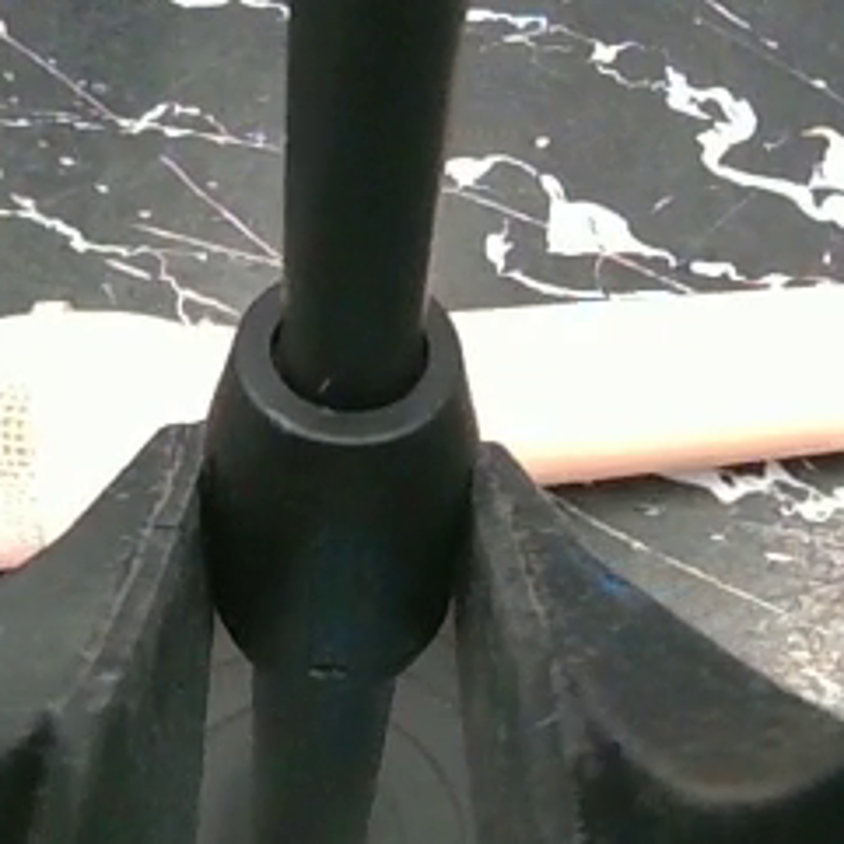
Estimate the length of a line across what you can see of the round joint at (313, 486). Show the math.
Actual size ≈ 2.4 cm
Edge pixels: (203, 476), (468, 501)
Size in pixels = √((468 − 203)² + (501 − 476)²) = 266 px
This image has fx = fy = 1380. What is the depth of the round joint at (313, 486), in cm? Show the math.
Distance = focal length × actual size ÷ size in pixels = 1380 × 2.4 ÷ 266 = 12.5 cm
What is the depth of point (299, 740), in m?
0.15
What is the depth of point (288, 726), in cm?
14.7
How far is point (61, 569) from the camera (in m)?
0.10
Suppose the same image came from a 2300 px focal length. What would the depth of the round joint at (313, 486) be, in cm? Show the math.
Distance = focal length × actual size ÷ size in pixels = 2300 × 2.4 ÷ 266 = 20.8 cm
